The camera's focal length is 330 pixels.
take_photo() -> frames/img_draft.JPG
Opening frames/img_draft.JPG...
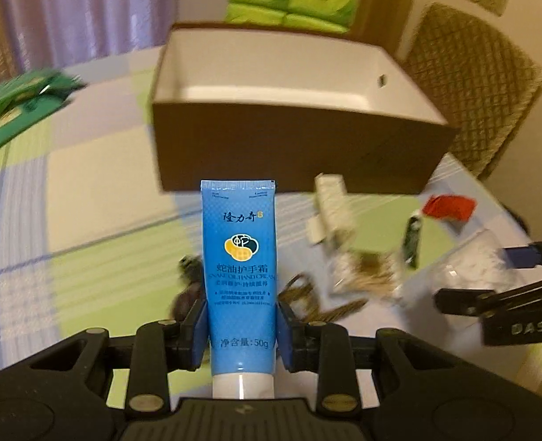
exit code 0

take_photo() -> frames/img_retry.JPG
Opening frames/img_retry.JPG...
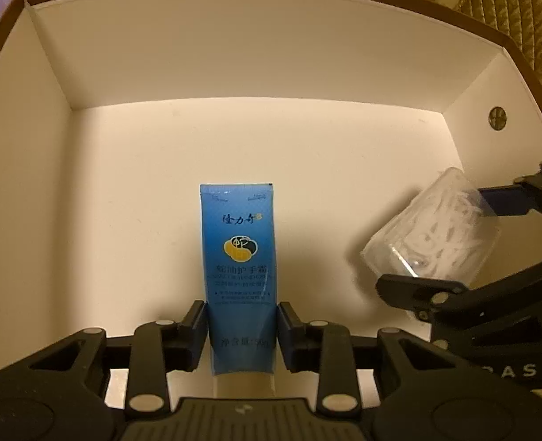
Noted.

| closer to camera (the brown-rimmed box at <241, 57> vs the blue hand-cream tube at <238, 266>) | The blue hand-cream tube |
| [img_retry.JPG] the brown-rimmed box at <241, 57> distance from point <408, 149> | 6 inches |
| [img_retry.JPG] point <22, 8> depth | 4 inches |
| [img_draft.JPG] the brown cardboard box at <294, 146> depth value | 13 inches |
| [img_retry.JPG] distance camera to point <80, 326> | 6 inches |
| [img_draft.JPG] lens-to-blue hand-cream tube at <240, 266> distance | 5 inches |
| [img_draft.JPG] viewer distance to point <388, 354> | 3 inches |
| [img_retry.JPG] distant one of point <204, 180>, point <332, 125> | Point <332, 125> |
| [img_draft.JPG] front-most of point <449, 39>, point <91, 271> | Point <91, 271> |
